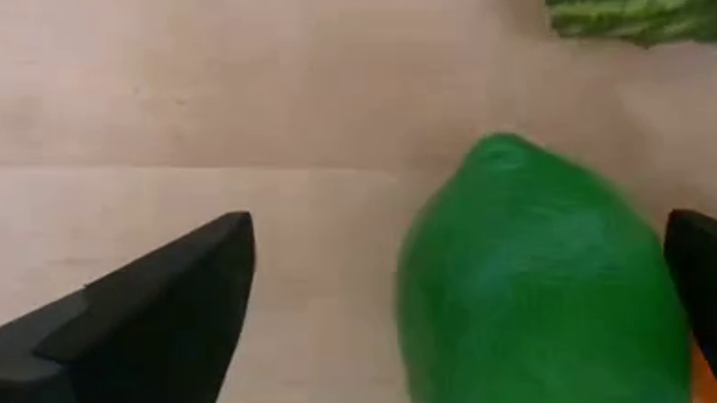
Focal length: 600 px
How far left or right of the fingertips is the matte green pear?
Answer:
The left-right offset of the matte green pear with respect to the end effector is 1.0 centimeters right.
